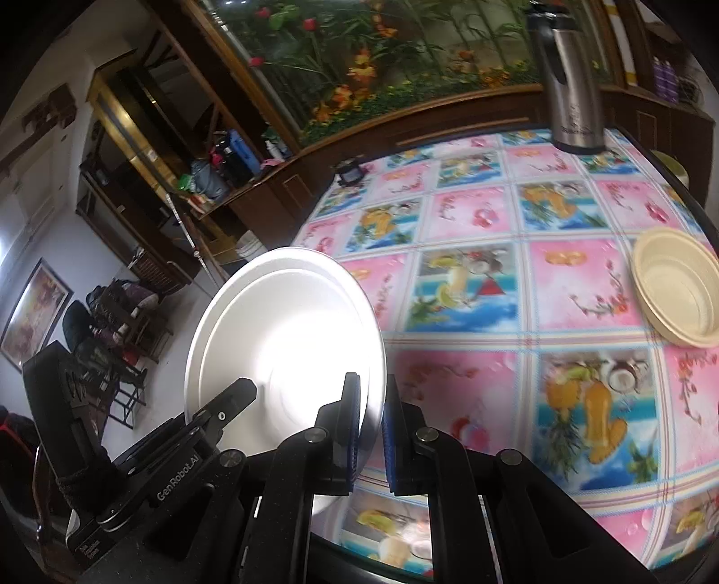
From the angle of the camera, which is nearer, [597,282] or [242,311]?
[242,311]

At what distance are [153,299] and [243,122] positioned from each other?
236.4 centimetres

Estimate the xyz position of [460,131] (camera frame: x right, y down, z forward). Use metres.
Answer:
(0.438, -0.830, 1.044)

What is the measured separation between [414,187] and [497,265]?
0.899ft

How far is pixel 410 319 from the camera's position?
312 millimetres

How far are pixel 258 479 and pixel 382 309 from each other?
0.286 meters

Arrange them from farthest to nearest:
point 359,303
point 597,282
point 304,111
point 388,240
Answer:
1. point 304,111
2. point 388,240
3. point 597,282
4. point 359,303

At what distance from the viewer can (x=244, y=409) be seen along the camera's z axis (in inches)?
6.31

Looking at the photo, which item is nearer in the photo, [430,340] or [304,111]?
[430,340]

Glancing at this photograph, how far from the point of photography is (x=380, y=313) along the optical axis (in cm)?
33.8

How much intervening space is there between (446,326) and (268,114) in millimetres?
1547

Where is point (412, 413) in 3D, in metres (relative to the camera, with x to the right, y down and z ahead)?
(0.016, 0.036, 0.090)

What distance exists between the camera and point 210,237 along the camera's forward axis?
2118 millimetres

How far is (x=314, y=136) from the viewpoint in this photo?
1.301 metres

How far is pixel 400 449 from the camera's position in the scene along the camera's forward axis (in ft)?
0.238

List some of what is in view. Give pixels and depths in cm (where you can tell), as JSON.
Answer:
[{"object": "steel flask", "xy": [573, 90]}, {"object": "table", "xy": [472, 215], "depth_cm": 36.9}]

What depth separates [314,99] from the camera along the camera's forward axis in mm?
1156

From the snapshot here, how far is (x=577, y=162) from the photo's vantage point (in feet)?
1.105
